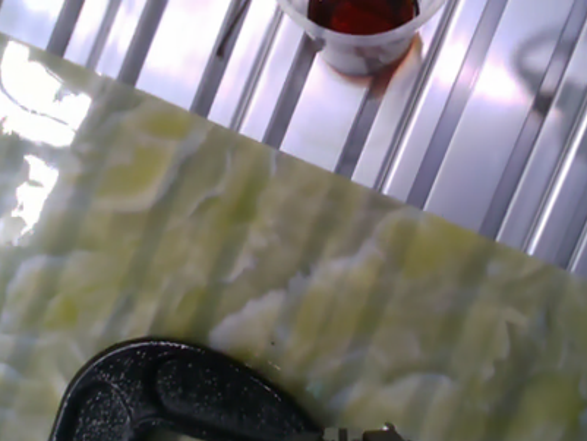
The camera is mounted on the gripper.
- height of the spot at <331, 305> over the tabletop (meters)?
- Approximately 0.00 metres
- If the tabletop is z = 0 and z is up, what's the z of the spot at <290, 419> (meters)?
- Approximately 0.02 metres
